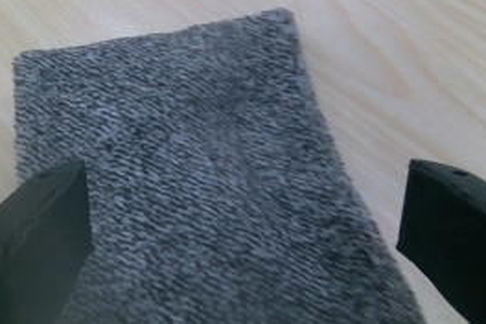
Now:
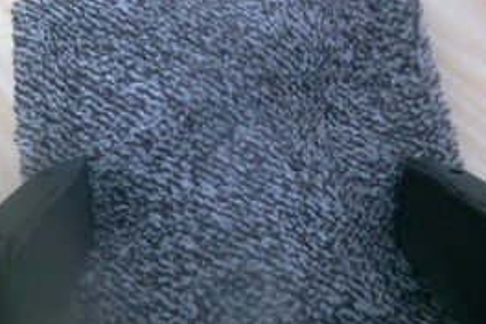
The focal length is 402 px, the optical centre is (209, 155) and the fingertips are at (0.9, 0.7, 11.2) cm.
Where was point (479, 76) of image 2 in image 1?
[356, 91]
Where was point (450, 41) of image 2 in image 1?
[335, 67]
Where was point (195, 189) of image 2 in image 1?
[145, 176]
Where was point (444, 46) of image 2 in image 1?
[330, 72]
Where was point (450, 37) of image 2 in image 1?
[335, 65]
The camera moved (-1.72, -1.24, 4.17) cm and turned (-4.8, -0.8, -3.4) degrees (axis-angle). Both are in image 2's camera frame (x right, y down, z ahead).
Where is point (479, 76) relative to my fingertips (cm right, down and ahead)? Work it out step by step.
In image 1: (356, 91)
Lens distortion: small
With the camera's turn undone = (356, 91) rotated by (4.8, 0.8, 3.4) degrees = (369, 65)
Disparity in x = 369 - 479 = -110 px
Pixels from centre = 369 - 209 = 160 px
Depth = (focal length × move right - pixels from centre × move ahead) / disparity = (402 × (-1.72) - 160 × 4.17) / (-110) = (-691.44 - 667.2) / (-110) = -1358.64 / (-110) = 12.4 cm
Right of the camera = (x - centre x) × depth / focal length = (479 - 209) × 12.4 / 402 = 8.3 cm
Down from the camera = (y - centre y) × depth / focal length = (76 - 155) × 12.4 / 402 = -2.4 cm
From the fingertips = (right, down, depth) - fingertips = (8.3, -2.4, 12.4) - (0.9, 0.7, 11.2) = (7.4, -3.1, 1.2) cm
If I closed now, would that point be between the fingertips? no
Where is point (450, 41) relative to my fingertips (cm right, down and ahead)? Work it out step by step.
In image 1: (335, 67)
Lens distortion: small
With the camera's turn undone = (335, 67) rotated by (4.8, 0.8, 3.4) degrees = (350, 39)
Disparity in x = 350 - 450 = -100 px
Pixels from centre = 350 - 209 = 141 px
Depth = (focal length × move right - pixels from centre × move ahead) / disparity = (402 × (-1.72) - 141 × 4.17) / (-100) = (-691.44 - 587.97) / (-100) = -1279.41 / (-100) = 12.8 cm
Right of the camera = (x - centre x) × depth / focal length = (450 - 209) × 12.8 / 402 = 7.7 cm
Down from the camera = (y - centre y) × depth / focal length = (41 - 155) × 12.8 / 402 = -3.6 cm
From the fingertips = (right, down, depth) - fingertips = (7.7, -3.6, 12.8) - (0.9, 0.7, 11.2) = (6.8, -4.3, 1.6) cm
If I closed now, would that point be between the fingertips? no
